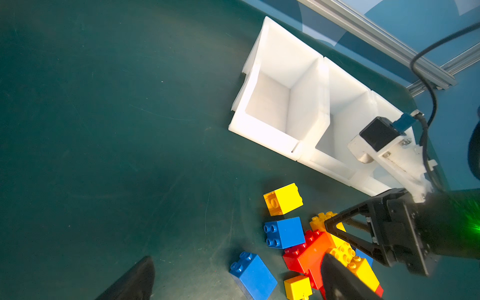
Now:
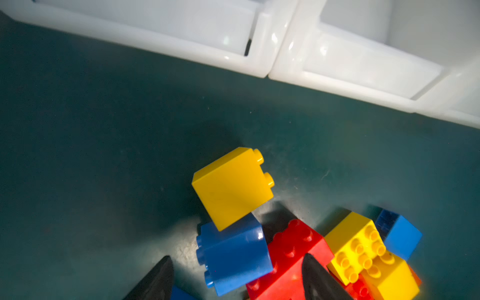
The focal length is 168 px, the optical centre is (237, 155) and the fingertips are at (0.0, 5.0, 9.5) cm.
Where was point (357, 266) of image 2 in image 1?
[343, 260]
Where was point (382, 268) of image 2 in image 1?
[355, 263]
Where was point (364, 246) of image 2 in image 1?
[344, 250]
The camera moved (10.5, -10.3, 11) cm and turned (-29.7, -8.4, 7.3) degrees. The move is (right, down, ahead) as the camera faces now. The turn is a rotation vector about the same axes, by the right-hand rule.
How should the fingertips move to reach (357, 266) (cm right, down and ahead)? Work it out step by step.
In image 1: (343, 260)
Lens distortion: small
Without the rotation = (343, 260) rotated by (29.7, 8.4, -7.3) degrees = (369, 152)
Shift in y = 152 - 266 = -114 px
Pixels from centre = 152 - 155 = -3 px
Depth = (focal length * move down - pixels from centre * move ahead) / shift = (168 * (-10.3) - (-3) * 11) / (-114) = (-1730.4 - (-33)) / (-114) = -1697.4 / (-114) = 14.9 cm
Right of the camera ≈ 10.6 cm
Down from the camera ≈ 9.2 cm
Offset = (right, down, depth) - fingertips = (10.6, 9.2, 14.9) - (0.0, 5.0, 9.5) = (10.6, 4.2, 5.4) cm
If I closed now, would that point be between the fingertips? no
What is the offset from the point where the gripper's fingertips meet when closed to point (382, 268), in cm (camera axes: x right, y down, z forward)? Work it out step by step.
In image 1: (355, 263)
Lens distortion: small
Without the rotation = (355, 263) rotated by (29.7, 8.4, -7.3) degrees = (381, 154)
Shift in y = 154 - 268 = -114 px
Pixels from centre = 154 - 155 = -1 px
Depth = (focal length * move down - pixels from centre * move ahead) / shift = (168 * (-10.3) - (-1) * 11) / (-114) = (-1730.4 - (-11)) / (-114) = -1719.4 / (-114) = 15.1 cm
Right of the camera ≈ 13.1 cm
Down from the camera ≈ 9.5 cm
Offset = (right, down, depth) - fingertips = (13.1, 9.5, 15.1) - (0.0, 5.0, 9.5) = (13.1, 4.5, 5.6) cm
If I closed now, would that point be between the fingertips? no
